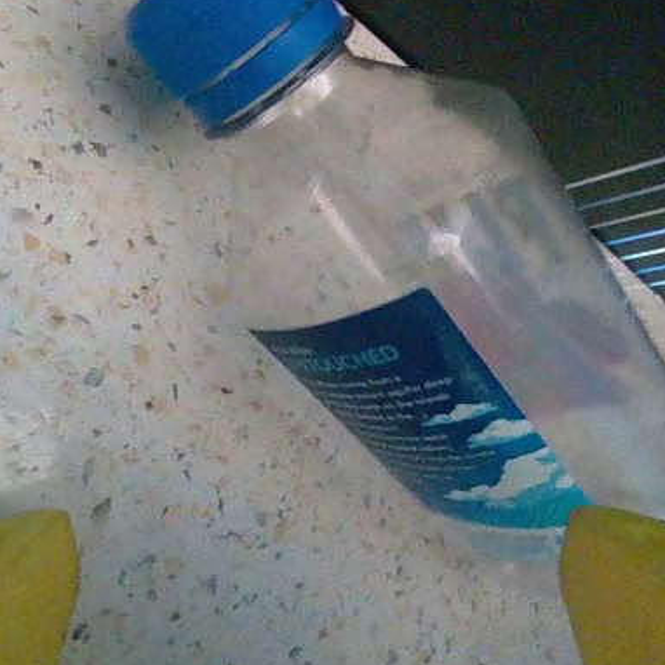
To line the tool tip up with the blue-capped bottle, do you move up or down in the image?
In the camera picture, the jaws need to travel toward the blue-capped bottle by going up.
To line the tool tip up with the label, do you move up or down in the image?
In the camera picture, the jaws need to travel toward the label by going up.
To line the tool tip up with the blue cap, do you move up or down in the image?
In the camera picture, the jaws need to travel toward the blue cap by going up.
Give me the depth of the blue-capped bottle. (in mm)
The blue-capped bottle is at a depth of 98 millimetres.
Guess how far the blue cap is from the lens. (in mm)
From the viewpoint of this photo, the blue cap is 90 millimetres away.
How far to the side of the end effector does the blue cap lie in mm?
Centering the tool tip on the blue cap calls for a sideways translation of 10 millimetres left.
